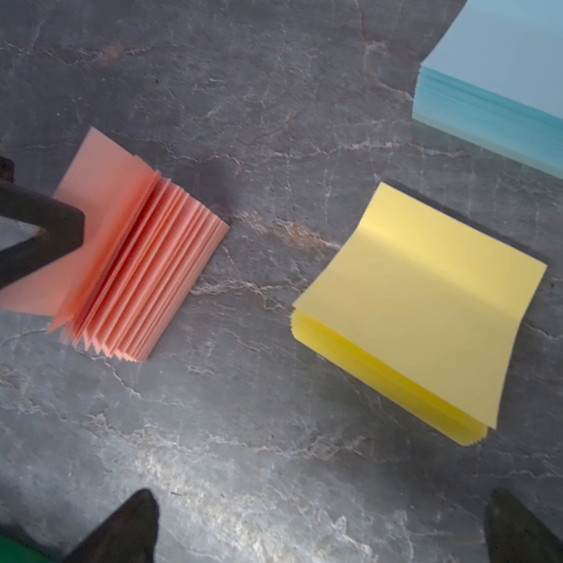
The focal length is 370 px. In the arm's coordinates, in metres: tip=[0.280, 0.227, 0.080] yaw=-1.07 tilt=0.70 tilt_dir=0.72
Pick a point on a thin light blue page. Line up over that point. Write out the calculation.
Thin light blue page: pixel (542, 40)
Going straight down, the gripper lands at: (347, 463)
Error right in the image ≈ 0.090 m
Error up in the image ≈ 0.170 m
Image right, in the arm's axes = (cos(yaw), sin(yaw)) = (cos(-1.07), sin(-1.07)) = (0.480, -0.877)
Image up, in the arm's axes = (-sin(yaw), cos(yaw)) = (0.877, 0.480)
Move = error right × image right + error up × image up = 0.090 × (0.480, -0.877) + 0.170 × (0.877, 0.480) = (0.192, 0.003) m
Target = tip + move = (0.280, 0.227) + (0.192, 0.003) = (0.472, 0.230) m
Length of the move = √(0.192² + 0.003²) = 0.192 m
Lined up to begin with (within 0.02 m)? 0.192 ≥ 0.02, so no
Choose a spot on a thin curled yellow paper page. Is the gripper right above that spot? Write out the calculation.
Thin curled yellow paper page: pixel (423, 290)
Going straight down, the gripper lands at: (347, 463)
Error right in the image ≈ 0.034 m
Error up in the image ≈ 0.066 m
Image right, in the arm's axes = (cos(yaw), sin(yaw)) = (cos(-1.07), sin(-1.07)) = (0.480, -0.877)
Image up, in the arm's axes = (-sin(yaw), cos(yaw)) = (0.877, 0.480)
Move = error right × image right + error up × image up = 0.034 × (0.480, -0.877) + 0.066 × (0.877, 0.480) = (0.074, 0.002) m
Target = tip + move = (0.280, 0.227) + (0.074, 0.002) = (0.354, 0.229) m
Length of the move = √(0.074² + 0.002²) = 0.074 m
Lined up (within 0.02 m)? 0.074 ≥ 0.02, so no
